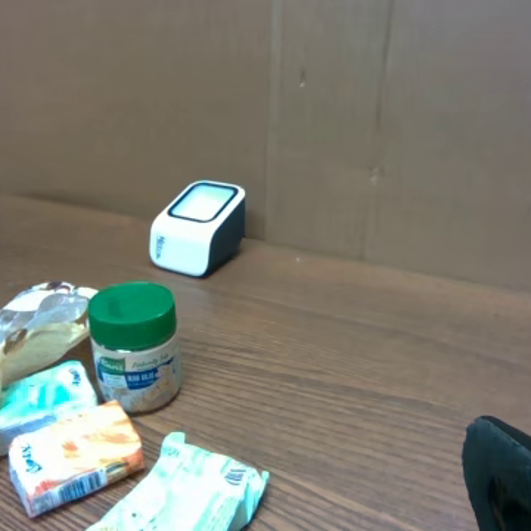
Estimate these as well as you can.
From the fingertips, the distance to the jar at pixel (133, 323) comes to 0.25m.
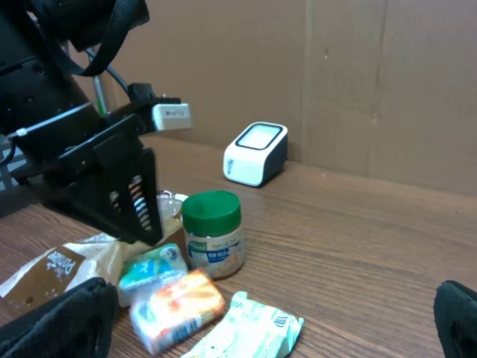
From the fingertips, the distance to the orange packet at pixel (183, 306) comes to 0.24m.
